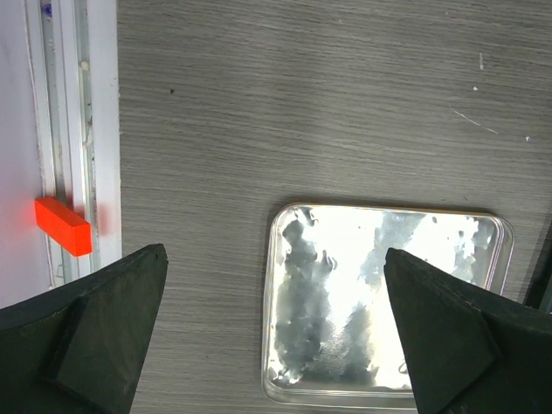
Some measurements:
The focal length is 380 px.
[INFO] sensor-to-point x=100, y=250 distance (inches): 12.0
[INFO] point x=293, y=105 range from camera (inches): 10.3
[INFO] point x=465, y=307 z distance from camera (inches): 3.4
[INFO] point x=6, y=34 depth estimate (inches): 10.2
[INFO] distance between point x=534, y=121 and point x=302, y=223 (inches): 7.2
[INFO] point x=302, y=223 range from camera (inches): 11.3
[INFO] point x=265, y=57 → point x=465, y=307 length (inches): 8.4
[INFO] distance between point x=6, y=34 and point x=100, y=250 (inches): 6.5
